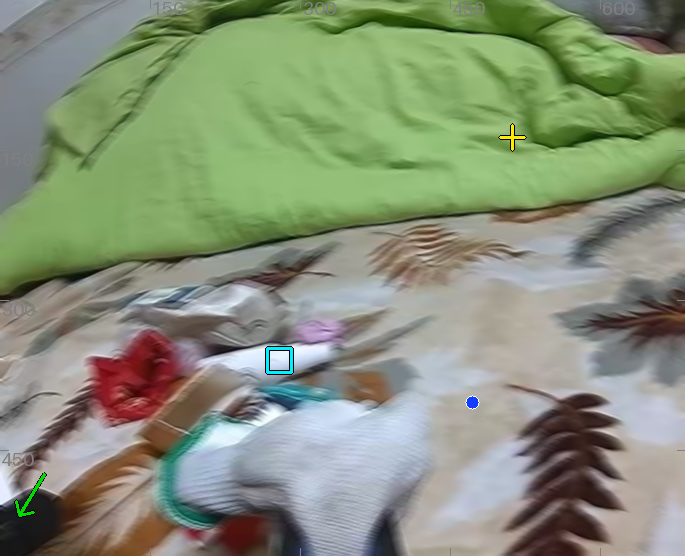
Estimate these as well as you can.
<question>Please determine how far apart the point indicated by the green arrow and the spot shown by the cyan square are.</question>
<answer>That's roughly 9 inches.</answer>
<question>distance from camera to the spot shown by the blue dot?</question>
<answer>That's 11 inches.</answer>
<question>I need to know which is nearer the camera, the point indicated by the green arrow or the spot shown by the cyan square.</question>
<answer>Looks like the point indicated by the green arrow.</answer>
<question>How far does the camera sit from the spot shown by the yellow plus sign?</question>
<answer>That's 25 inches.</answer>
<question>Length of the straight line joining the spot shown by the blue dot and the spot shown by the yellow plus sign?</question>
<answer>18 inches</answer>
